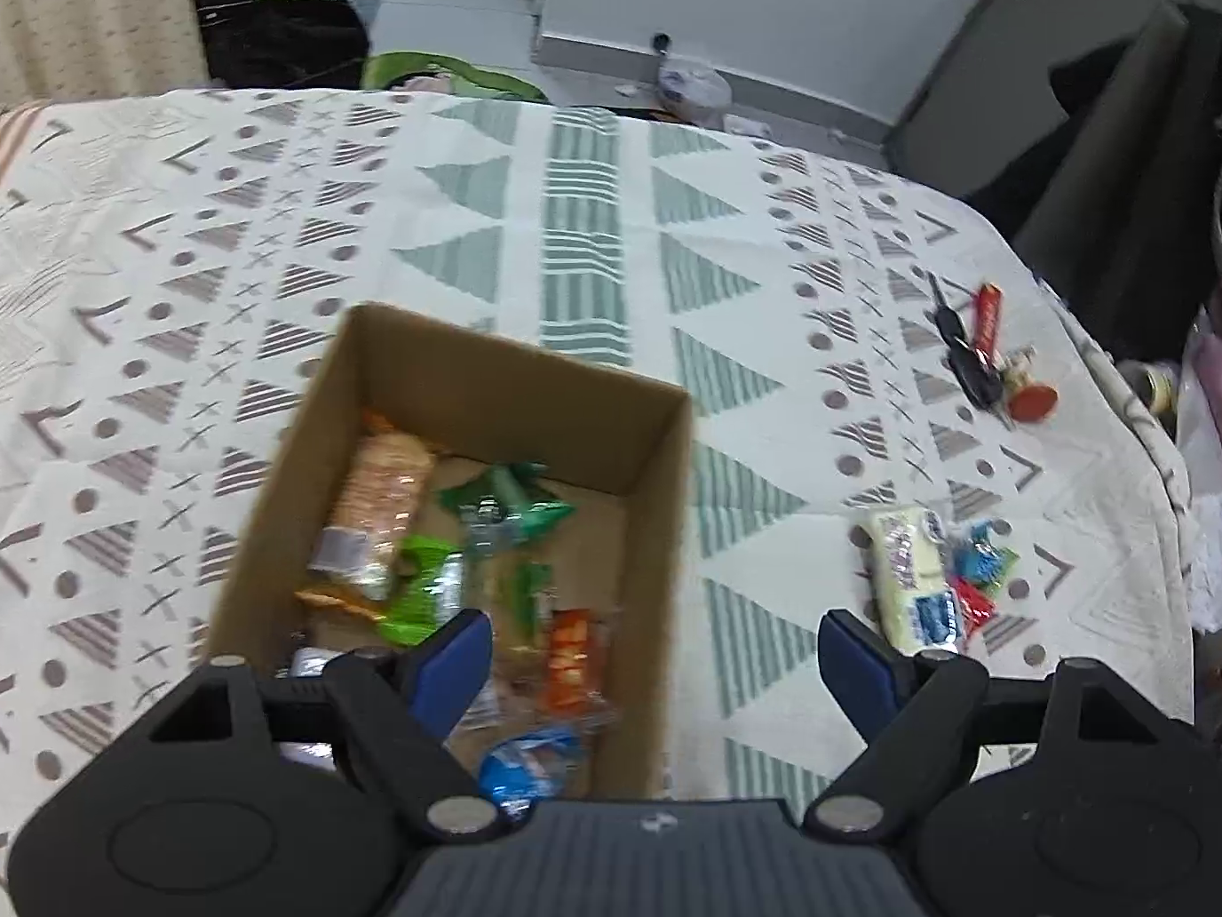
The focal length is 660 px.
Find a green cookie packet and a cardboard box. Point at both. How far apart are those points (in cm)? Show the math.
Green cookie packet: pixel (532, 508), depth: about 29.3 cm
Cardboard box: pixel (611, 436), depth: about 30.3 cm
Offset across the image: about 4.8 cm
Depth offset = 30.3 - 29.3 = 1.0 cm
Total distance = sqrt(offset across the image^2 + depth offset^2) = sqrt(4.8^2 + 1.0^2) = 4.9 cm
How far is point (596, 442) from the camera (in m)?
0.307
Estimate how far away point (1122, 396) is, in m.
0.487
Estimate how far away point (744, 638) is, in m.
0.331
